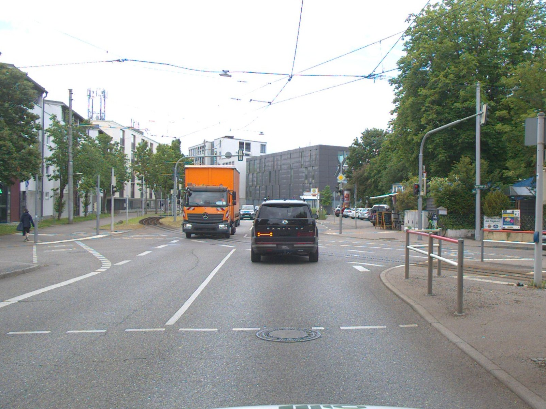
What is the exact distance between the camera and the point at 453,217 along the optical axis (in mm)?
32836

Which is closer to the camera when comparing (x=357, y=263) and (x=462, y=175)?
(x=357, y=263)

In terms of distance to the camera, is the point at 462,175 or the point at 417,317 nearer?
the point at 417,317

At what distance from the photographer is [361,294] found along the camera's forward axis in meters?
9.28

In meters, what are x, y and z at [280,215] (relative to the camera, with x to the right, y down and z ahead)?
(0.23, 0.32, 16.30)

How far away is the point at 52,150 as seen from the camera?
47914 mm

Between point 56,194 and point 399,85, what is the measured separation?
1356 inches

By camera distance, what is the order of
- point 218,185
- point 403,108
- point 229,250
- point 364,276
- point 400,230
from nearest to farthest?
point 364,276, point 229,250, point 218,185, point 400,230, point 403,108

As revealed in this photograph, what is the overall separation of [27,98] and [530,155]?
28586 mm

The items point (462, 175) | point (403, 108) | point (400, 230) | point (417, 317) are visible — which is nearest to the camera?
point (417, 317)

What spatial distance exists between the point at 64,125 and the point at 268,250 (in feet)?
156

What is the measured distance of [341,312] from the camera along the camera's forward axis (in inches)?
304

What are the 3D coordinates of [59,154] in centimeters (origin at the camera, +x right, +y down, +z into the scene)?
(-1765, -391, 4625)

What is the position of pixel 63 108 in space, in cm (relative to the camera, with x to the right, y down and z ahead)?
(-2074, -912, 5552)

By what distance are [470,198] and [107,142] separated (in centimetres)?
5079

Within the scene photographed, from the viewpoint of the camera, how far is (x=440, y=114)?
3913 cm

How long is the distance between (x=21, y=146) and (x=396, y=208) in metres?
26.1

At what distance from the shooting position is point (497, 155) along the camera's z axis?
3959 centimetres

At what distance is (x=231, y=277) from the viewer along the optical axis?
1229 centimetres

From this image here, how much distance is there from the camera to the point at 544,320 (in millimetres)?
6795

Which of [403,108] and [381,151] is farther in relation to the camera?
[381,151]

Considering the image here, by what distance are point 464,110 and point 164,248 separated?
26.1 metres

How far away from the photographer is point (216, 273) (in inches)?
504
